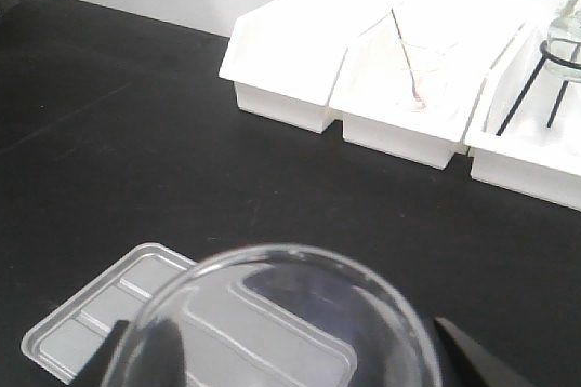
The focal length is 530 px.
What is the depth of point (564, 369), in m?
0.409
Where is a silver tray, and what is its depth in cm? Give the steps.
Location: (88, 328)
Opposite edges: (41, 365), (164, 246)
Span in the image = sqrt((164 - 41)^2 + (365 - 246)^2) = 171 px
Actual span: about 14.2 cm
Depth = focal length * actual span / span in the image = 530 * 14.2 / 171 = 44.0 cm
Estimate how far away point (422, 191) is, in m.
0.578
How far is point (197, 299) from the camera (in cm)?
11.3
